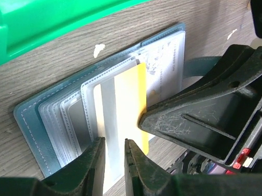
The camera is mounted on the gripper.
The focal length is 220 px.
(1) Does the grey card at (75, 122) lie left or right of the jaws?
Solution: left
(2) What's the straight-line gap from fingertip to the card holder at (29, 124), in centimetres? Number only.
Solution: 5.4
